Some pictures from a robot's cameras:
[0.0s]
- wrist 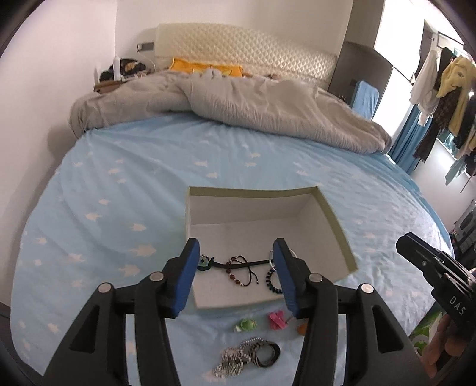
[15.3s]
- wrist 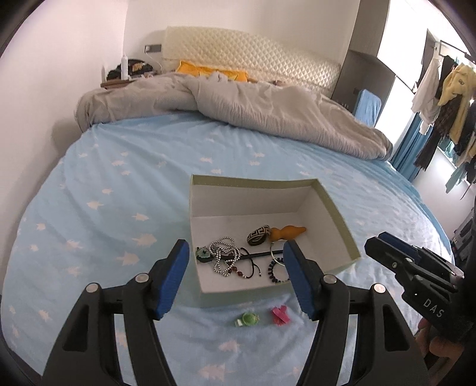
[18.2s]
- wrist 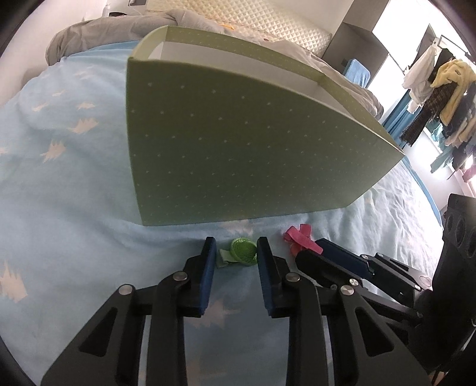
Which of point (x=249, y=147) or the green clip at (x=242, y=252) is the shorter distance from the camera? Point (x=249, y=147).
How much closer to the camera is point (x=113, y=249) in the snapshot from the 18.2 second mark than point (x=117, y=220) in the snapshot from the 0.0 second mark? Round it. 23 cm.
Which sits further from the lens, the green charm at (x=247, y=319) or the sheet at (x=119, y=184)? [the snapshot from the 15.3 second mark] The sheet.
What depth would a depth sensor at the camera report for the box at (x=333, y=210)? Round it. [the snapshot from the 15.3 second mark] 29 cm.
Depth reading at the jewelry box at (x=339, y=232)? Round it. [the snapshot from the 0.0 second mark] 27 cm.
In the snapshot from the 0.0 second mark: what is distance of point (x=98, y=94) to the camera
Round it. 50 cm.
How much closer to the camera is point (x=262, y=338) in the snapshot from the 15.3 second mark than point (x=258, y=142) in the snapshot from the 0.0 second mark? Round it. 40 cm.
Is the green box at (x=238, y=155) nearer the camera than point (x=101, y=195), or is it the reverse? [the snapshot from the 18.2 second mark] The green box at (x=238, y=155).
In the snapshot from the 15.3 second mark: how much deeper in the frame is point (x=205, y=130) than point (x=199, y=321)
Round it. 39 cm.
